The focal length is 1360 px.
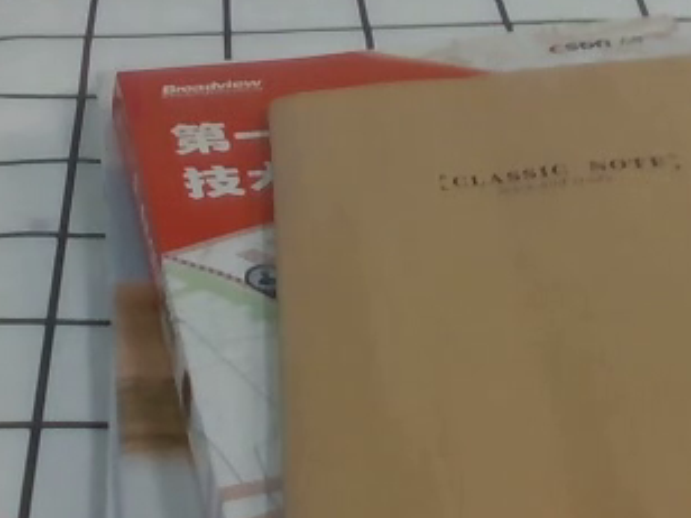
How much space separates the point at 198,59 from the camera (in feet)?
1.523

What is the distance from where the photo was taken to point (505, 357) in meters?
0.284

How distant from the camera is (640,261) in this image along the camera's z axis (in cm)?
31.2

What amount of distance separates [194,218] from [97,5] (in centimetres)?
18.2

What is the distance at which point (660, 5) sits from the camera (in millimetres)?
504

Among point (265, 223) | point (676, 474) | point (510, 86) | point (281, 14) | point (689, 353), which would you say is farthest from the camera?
point (281, 14)

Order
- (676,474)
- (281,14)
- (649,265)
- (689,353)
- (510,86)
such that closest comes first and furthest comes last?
(676,474) < (689,353) < (649,265) < (510,86) < (281,14)

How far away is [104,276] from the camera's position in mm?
365

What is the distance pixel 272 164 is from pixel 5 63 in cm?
15.2

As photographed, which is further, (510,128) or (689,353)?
(510,128)

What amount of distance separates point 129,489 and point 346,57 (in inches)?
6.89

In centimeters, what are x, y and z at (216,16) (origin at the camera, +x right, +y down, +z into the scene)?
(-4.6, -8.6, 49.1)

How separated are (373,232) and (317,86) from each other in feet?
0.282

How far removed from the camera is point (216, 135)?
374 mm

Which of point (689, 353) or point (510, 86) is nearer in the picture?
point (689, 353)

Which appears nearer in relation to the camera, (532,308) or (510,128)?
(532,308)

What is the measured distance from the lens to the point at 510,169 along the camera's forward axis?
0.344m

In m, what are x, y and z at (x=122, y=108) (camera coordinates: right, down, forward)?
(-0.064, -0.043, 0.391)

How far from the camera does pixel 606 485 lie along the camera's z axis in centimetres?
25.5

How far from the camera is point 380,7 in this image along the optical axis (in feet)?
1.634

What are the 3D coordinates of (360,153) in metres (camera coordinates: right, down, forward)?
(0.004, -0.027, 0.351)

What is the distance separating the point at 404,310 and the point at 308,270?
2.7 cm

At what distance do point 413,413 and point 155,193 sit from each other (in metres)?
0.114
